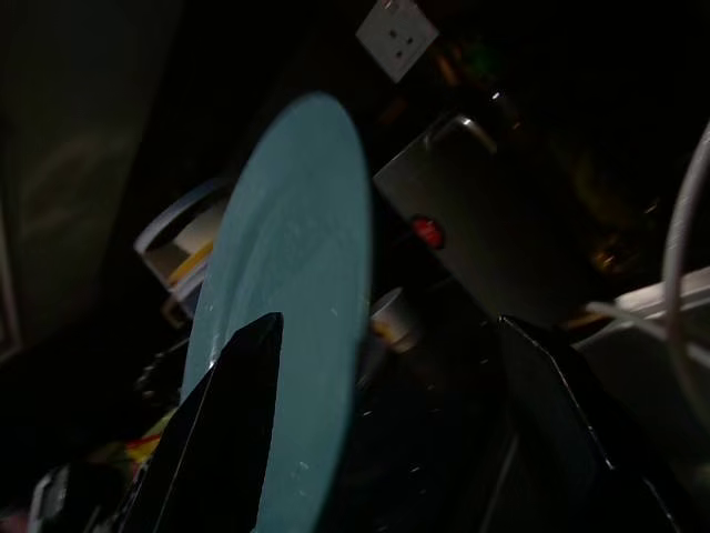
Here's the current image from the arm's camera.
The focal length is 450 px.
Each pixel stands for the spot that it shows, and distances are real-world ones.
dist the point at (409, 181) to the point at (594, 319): 23 centimetres
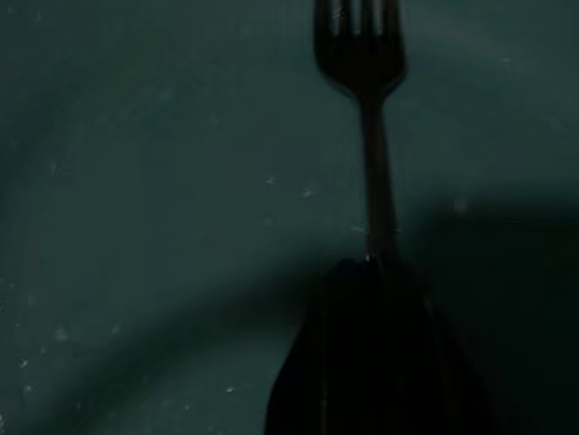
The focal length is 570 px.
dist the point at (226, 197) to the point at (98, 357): 4 centimetres
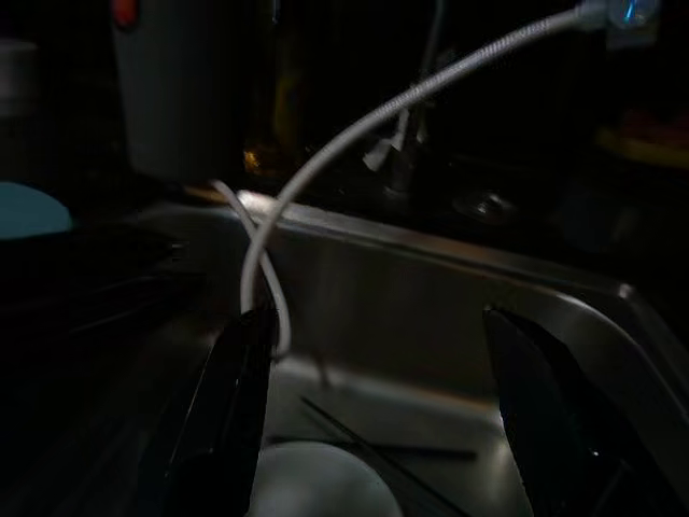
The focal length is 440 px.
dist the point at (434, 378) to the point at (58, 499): 36 centimetres
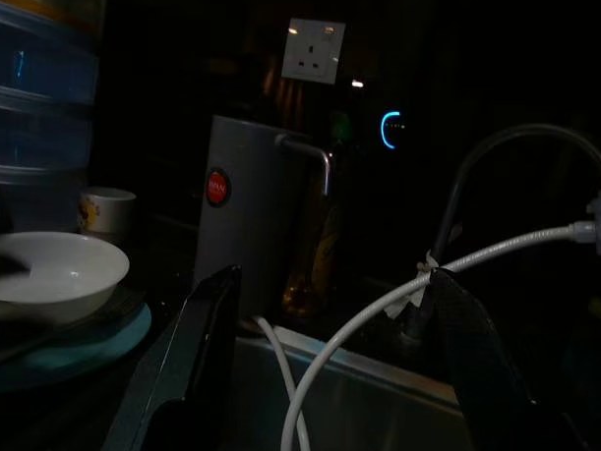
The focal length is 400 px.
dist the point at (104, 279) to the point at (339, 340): 25 centimetres
